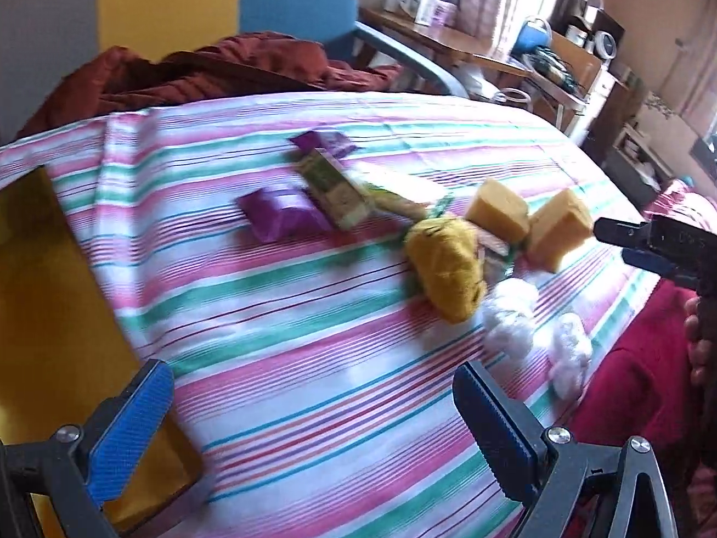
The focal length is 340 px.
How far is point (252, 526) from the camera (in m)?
0.138
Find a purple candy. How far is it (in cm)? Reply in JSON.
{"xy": [276, 211], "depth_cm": 24.2}
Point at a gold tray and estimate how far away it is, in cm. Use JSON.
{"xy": [41, 347], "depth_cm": 17.7}
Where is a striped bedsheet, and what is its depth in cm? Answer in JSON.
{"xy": [313, 359], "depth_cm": 20.7}
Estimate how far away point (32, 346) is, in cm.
17.5
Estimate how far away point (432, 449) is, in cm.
17.6
